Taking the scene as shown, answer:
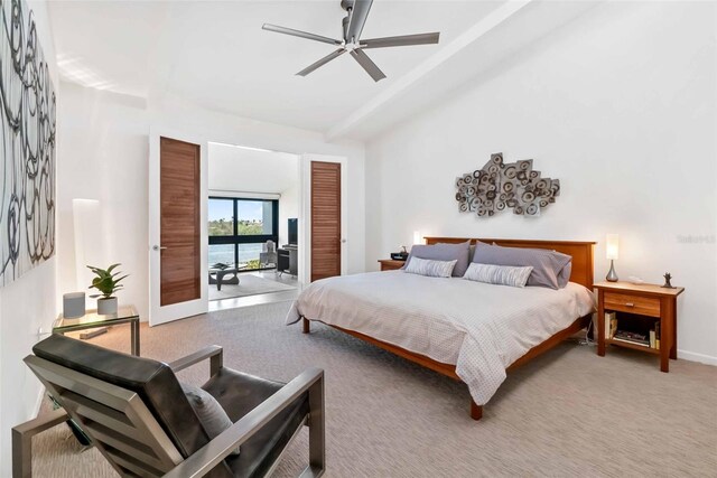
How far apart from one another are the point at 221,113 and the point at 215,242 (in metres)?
4.61

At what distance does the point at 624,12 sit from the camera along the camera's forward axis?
3.17m

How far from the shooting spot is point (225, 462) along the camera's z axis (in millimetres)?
1161

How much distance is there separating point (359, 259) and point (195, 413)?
5.21 m

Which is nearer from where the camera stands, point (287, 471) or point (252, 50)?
point (287, 471)

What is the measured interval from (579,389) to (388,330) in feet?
4.63

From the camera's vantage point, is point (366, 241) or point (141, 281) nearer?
point (141, 281)

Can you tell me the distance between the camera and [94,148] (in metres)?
3.77

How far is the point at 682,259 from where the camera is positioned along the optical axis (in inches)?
114

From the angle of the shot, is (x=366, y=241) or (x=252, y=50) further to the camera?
(x=366, y=241)

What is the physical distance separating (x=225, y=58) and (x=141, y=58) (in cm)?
77

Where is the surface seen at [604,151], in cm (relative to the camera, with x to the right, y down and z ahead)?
(246, -88, 331)

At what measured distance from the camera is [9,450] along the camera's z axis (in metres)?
1.34

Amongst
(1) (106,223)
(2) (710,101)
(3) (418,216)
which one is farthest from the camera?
(3) (418,216)

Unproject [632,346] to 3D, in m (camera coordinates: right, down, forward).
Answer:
(2.33, 0.91, 2.81)

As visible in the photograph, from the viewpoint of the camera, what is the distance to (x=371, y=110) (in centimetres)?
480

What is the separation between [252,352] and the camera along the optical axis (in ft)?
10.0

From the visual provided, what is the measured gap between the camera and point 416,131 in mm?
5242

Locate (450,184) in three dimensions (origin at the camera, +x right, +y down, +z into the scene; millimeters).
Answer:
(1318, -783, 4715)

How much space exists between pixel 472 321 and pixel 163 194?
3732 mm

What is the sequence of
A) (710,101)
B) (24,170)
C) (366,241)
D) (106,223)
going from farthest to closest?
1. (366,241)
2. (106,223)
3. (710,101)
4. (24,170)

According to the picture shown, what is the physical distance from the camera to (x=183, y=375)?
2576 millimetres

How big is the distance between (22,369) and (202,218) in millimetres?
2823
